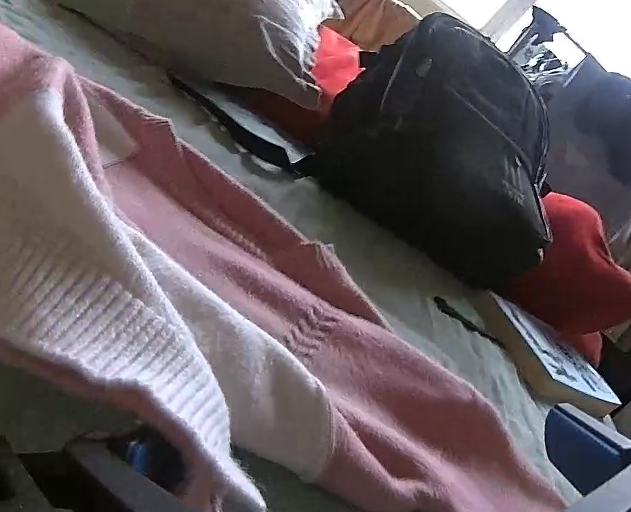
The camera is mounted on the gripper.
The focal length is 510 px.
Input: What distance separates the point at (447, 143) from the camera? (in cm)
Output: 60.2 centimeters
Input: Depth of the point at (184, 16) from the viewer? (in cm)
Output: 64.4 centimeters
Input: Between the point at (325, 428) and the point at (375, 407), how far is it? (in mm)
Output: 98 millimeters
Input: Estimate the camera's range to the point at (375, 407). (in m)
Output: 0.302 meters
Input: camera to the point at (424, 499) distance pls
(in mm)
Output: 245 millimeters
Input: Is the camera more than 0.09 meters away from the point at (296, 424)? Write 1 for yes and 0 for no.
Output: 1
